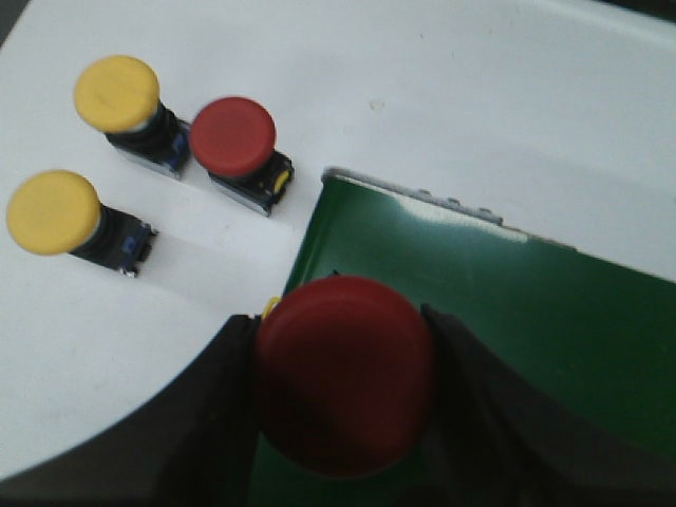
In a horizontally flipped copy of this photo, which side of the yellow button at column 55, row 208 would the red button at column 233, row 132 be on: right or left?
Left
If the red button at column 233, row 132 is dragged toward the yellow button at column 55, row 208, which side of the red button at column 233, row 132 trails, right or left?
Right
